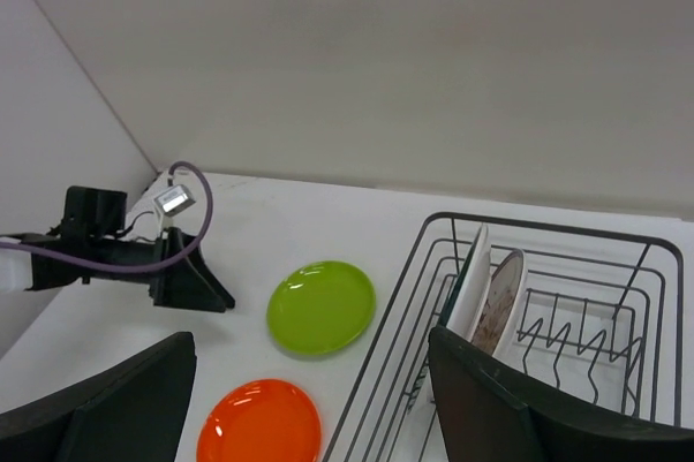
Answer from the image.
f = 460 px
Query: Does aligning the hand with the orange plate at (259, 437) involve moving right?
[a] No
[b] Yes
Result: a
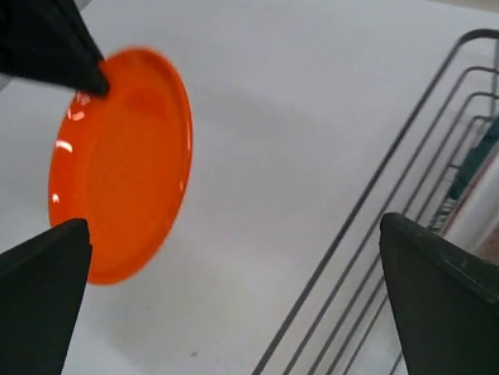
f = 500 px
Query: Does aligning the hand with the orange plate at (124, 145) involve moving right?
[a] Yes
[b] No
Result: b
